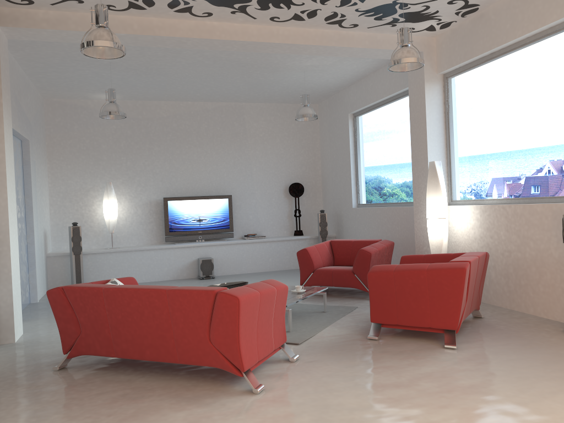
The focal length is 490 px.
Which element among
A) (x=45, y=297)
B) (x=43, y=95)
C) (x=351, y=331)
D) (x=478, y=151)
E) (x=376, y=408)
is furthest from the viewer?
(x=43, y=95)

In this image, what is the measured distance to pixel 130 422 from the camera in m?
3.05

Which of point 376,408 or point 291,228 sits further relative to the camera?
point 291,228

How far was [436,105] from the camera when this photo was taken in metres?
6.67

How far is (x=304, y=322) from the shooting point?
5.38m

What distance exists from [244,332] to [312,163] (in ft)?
24.8

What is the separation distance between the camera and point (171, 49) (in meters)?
6.65

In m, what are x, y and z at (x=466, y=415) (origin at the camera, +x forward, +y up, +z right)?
(2.93, -1.22, 1.11)

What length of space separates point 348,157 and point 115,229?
4737 millimetres

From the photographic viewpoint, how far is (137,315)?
370 cm

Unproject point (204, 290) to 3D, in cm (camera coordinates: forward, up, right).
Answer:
(343, -56, -54)

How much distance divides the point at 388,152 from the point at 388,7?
3.06 m

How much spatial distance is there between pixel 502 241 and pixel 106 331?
4375 mm

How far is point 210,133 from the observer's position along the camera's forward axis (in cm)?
1005

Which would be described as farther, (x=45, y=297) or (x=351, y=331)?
(x=45, y=297)

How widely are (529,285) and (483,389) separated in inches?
95.7

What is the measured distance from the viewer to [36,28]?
5186 mm

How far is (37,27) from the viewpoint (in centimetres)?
518

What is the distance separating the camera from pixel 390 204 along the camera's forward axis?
8.20 metres

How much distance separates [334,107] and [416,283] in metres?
6.19

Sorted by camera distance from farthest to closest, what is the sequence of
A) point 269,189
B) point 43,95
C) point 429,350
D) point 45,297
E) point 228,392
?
1. point 269,189
2. point 43,95
3. point 45,297
4. point 429,350
5. point 228,392

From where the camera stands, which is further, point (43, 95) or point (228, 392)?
point (43, 95)

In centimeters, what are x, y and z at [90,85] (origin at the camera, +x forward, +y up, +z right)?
(833, 215, -327)
